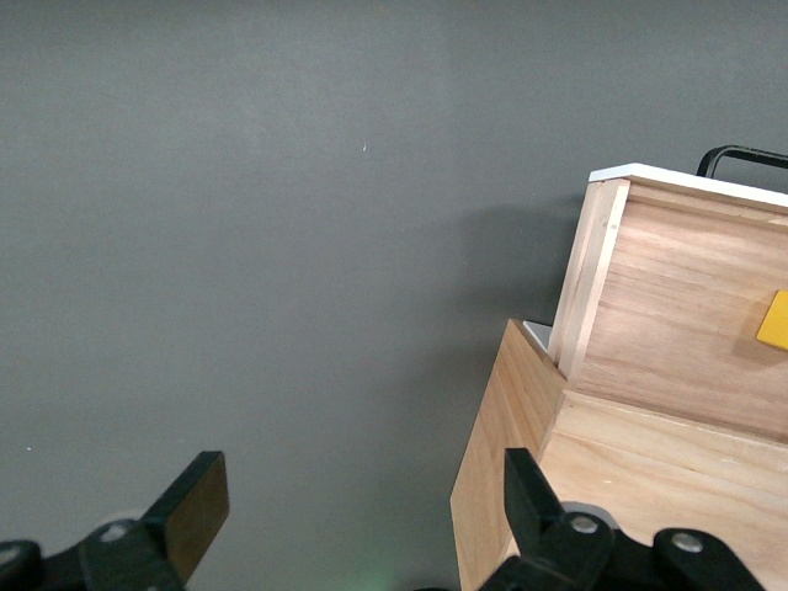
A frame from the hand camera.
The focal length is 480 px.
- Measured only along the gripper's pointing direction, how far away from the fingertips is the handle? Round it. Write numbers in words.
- twenty-three centimetres
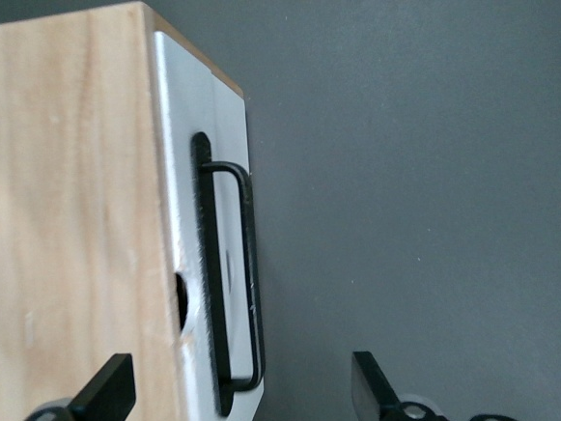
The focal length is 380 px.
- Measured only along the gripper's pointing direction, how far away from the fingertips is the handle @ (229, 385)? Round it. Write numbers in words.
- eleven centimetres
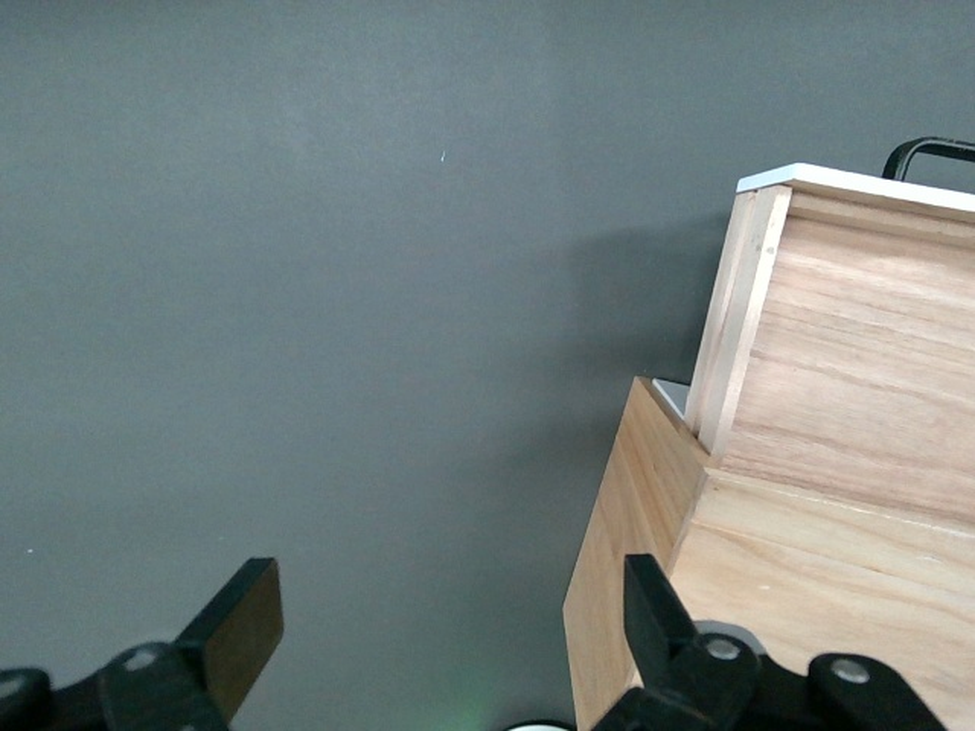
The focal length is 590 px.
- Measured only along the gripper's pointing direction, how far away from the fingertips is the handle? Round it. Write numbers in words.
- twenty centimetres
